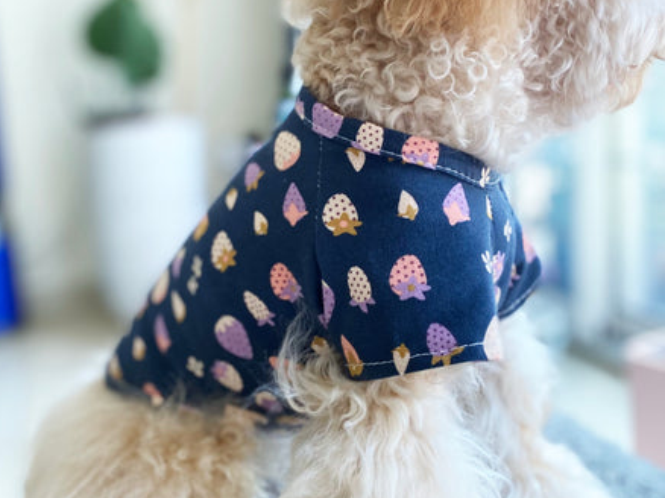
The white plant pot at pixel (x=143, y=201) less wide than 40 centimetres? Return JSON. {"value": true}
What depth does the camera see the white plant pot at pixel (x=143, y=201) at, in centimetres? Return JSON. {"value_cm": 282.5}
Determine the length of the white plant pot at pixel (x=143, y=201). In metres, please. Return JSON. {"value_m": 0.470}
